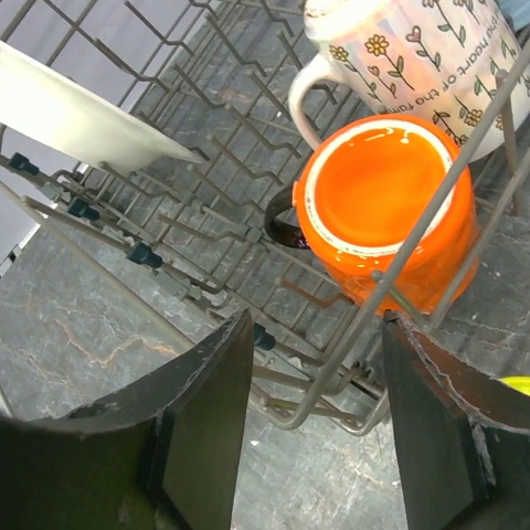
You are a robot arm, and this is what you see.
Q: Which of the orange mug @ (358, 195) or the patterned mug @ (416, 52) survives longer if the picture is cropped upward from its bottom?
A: the patterned mug
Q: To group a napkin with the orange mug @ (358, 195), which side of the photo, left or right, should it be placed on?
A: right
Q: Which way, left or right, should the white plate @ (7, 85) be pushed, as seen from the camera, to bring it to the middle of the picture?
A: right
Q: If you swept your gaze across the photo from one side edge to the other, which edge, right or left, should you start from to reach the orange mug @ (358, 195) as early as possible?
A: right
